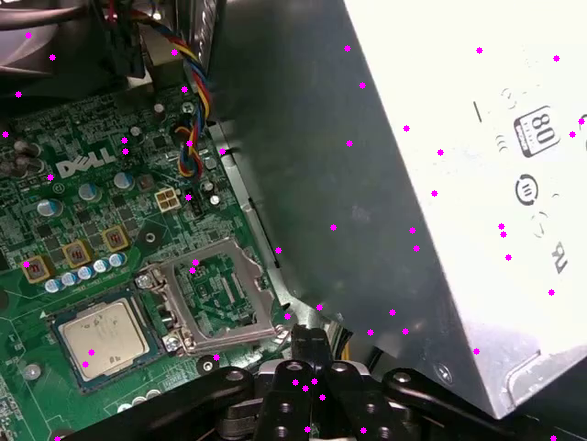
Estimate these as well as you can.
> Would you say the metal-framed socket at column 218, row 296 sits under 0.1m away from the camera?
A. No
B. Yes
A.
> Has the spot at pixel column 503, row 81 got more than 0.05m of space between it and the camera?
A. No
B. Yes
B.
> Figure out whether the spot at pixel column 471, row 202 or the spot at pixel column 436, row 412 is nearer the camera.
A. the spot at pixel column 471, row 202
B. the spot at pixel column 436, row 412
A.
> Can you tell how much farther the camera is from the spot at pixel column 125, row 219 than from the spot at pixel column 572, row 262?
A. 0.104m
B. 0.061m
A.
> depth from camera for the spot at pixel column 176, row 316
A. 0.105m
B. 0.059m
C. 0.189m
C.
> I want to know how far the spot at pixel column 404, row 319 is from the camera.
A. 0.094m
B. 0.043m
A.
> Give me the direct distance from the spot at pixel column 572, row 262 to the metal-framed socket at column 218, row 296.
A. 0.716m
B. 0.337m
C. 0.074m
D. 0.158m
D.
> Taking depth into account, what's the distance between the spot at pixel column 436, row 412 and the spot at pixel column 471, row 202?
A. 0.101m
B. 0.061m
B.
